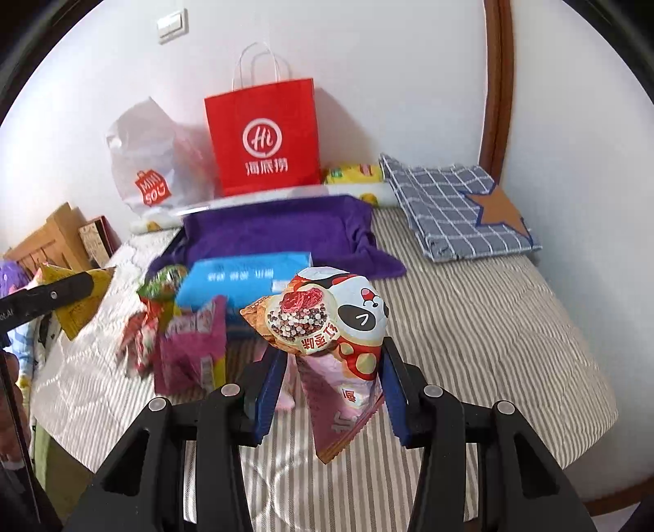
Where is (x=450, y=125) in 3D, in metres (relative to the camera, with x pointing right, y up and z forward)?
(0.306, 0.399, 0.515)

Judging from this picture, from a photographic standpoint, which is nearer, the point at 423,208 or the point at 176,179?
the point at 423,208

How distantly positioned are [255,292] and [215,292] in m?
0.05

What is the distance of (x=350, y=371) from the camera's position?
9.6 centimetres

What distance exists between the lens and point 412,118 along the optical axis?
0.51 meters

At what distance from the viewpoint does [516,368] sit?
213mm

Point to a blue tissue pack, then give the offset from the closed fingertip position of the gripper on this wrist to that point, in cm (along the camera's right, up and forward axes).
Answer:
(245, 280), offset (-9.3, 3.5, 12.5)

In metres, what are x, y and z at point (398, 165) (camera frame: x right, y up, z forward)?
(0.136, 0.234, 0.473)

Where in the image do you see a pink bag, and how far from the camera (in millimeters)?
(192, 348), 189 millimeters

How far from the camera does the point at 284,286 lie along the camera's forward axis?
0.25m

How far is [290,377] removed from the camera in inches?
8.96

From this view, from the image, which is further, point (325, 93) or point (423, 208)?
point (325, 93)

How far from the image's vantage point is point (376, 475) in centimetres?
15.8

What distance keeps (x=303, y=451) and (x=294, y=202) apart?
0.42m

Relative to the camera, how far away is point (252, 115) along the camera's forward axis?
408 millimetres

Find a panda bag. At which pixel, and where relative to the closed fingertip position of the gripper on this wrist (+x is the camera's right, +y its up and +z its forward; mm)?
[334,323], offset (0, 19, -34)

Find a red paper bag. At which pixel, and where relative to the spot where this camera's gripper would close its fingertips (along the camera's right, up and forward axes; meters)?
[263,138], offset (-0.142, 0.322, 0.316)

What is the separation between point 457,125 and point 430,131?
8.2cm

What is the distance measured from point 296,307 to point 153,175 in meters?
0.56

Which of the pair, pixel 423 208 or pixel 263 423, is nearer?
pixel 263 423

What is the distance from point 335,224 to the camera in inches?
17.06
